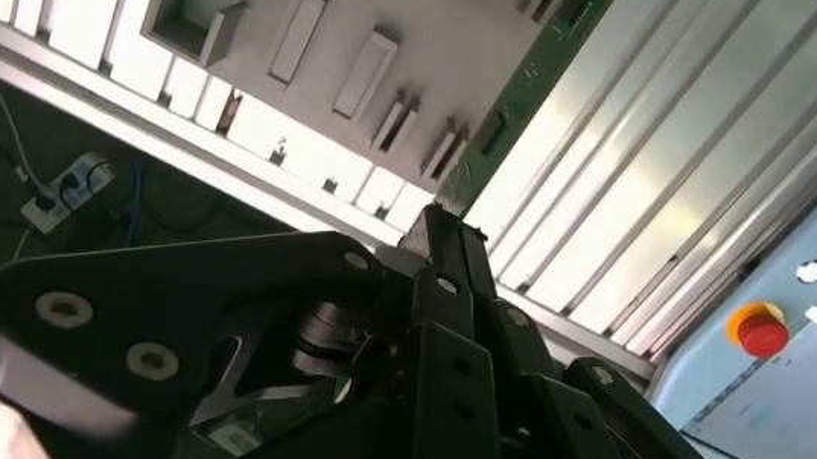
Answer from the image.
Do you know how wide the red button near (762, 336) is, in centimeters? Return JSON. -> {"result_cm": 3.0}
